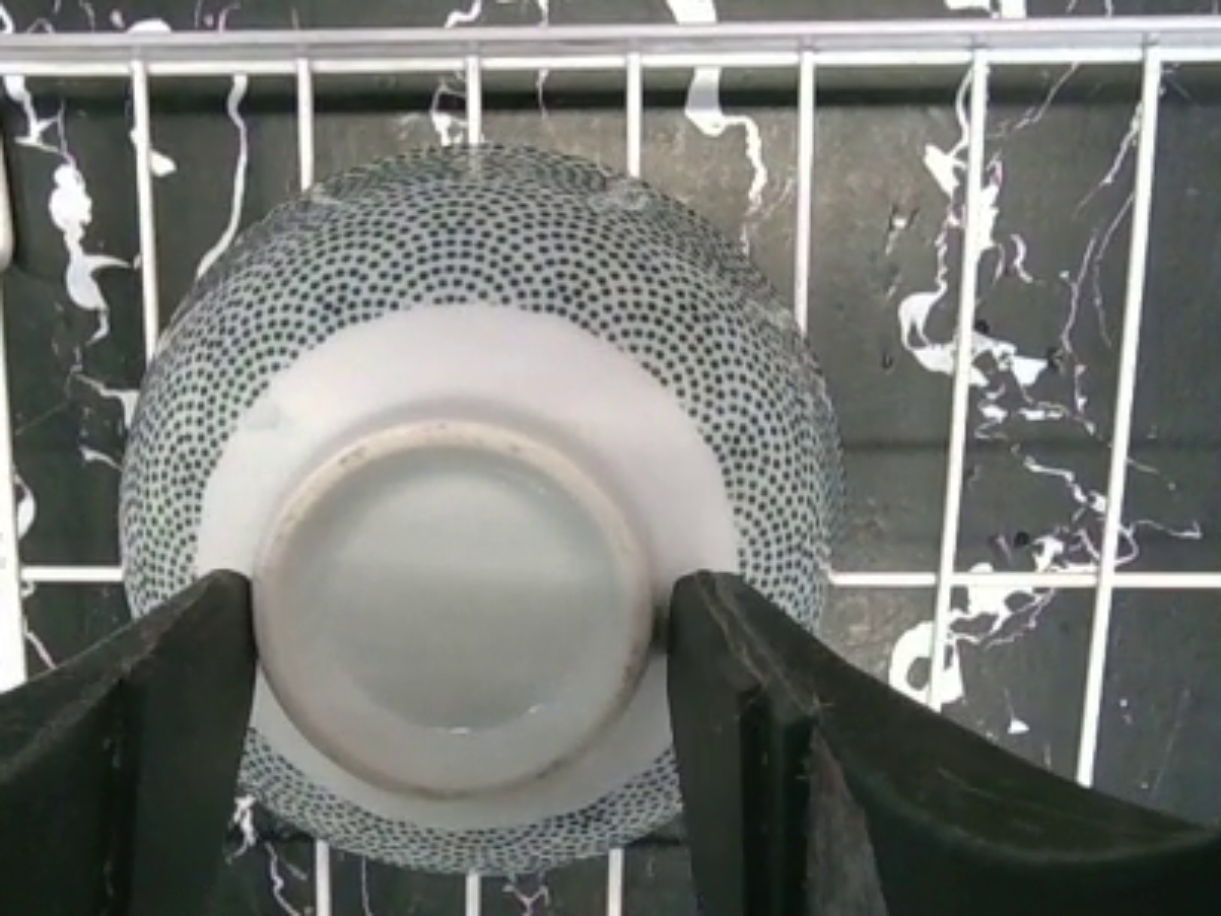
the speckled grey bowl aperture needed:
0.08 m
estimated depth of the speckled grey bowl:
0.14 m
